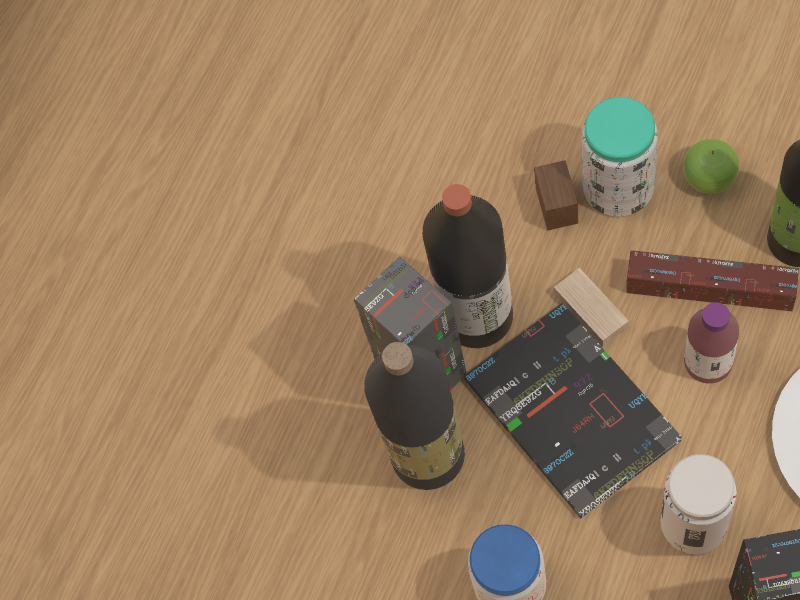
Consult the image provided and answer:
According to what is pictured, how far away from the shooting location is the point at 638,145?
181.8 centimetres

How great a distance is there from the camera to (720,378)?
1840mm

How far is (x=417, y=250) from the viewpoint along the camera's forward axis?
1964 mm

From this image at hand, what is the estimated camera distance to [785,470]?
5.838 feet

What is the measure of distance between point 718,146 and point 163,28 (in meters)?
0.774

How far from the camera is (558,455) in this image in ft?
5.970

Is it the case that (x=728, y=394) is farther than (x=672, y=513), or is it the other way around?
(x=728, y=394)

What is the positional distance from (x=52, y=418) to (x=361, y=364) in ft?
1.270

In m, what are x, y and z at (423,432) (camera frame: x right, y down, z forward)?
(0.025, 0.140, 1.658)

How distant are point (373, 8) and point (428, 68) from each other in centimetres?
12.5

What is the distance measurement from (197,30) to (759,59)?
0.752 metres

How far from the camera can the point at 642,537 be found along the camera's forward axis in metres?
1.783

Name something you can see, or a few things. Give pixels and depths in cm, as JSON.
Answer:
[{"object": "jar", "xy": [507, 565], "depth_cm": 167.1}, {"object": "block", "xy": [591, 307], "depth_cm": 188.3}]

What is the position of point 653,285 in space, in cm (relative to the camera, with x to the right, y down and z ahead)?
(30.3, -1.7, 187.4)

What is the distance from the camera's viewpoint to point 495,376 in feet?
6.131

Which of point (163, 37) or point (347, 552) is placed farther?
point (163, 37)

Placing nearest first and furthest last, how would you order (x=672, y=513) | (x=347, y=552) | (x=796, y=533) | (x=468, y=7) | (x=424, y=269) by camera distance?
(x=796, y=533), (x=672, y=513), (x=347, y=552), (x=424, y=269), (x=468, y=7)

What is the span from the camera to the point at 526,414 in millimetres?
1845
